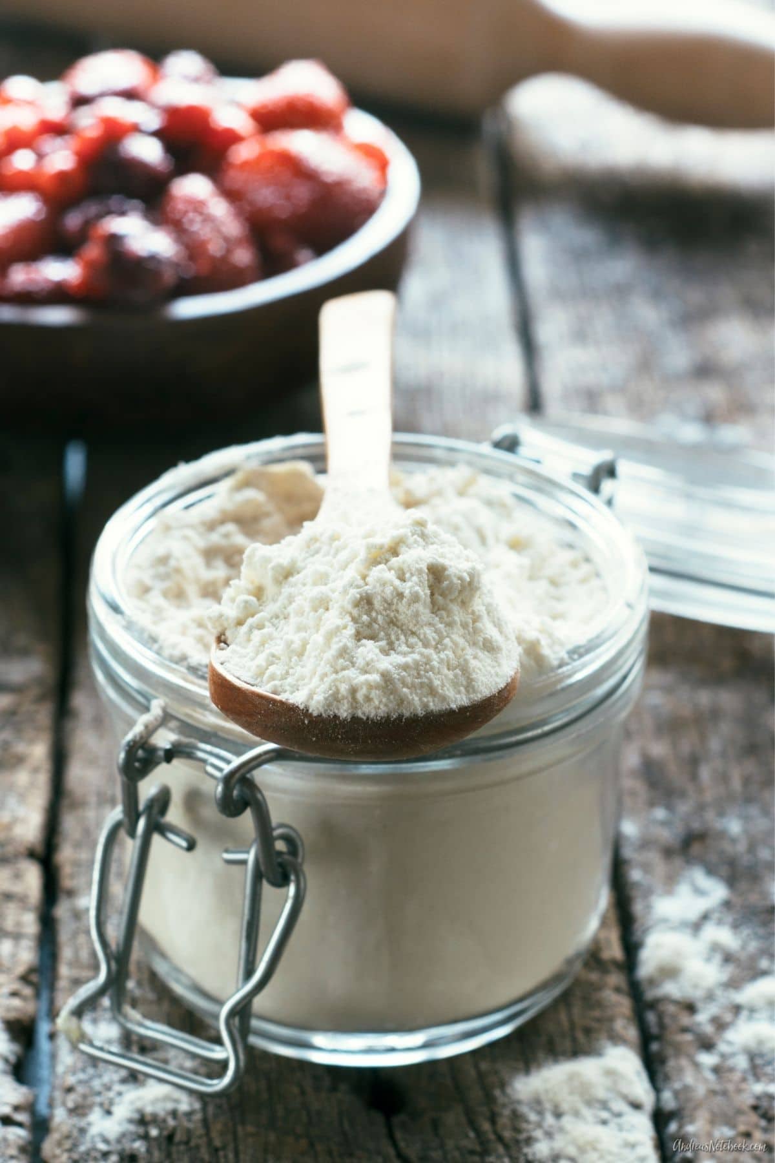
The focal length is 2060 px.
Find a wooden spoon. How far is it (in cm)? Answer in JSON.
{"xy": [352, 504], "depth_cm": 36.8}
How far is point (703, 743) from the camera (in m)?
0.47
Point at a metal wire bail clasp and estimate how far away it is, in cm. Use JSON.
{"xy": [256, 862], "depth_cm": 34.6}
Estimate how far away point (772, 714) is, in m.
0.48
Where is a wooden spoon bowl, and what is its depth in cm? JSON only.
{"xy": [349, 729], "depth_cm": 33.0}
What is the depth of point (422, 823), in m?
0.35
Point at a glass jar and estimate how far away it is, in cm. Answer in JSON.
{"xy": [391, 835], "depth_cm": 35.4}
